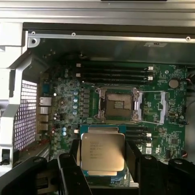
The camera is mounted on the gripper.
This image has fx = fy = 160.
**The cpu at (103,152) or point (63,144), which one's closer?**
the cpu at (103,152)

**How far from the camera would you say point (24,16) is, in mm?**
approx. 364 millimeters

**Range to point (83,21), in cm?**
approx. 36.4 centimeters

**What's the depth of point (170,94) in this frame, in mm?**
approx. 350 millimeters

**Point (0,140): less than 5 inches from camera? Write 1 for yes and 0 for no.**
0

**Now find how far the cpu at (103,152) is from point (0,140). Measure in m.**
approx. 0.137 meters

